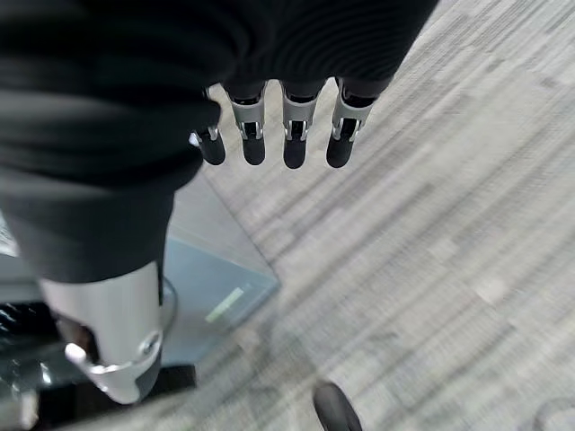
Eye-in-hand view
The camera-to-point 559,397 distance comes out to 47 centimetres.
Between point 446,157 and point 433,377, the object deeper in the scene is point 446,157.
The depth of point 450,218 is 63 centimetres.
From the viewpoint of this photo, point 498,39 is 73 centimetres away.
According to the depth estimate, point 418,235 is 64 centimetres from the camera.
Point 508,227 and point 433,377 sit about 34 centimetres from each other.
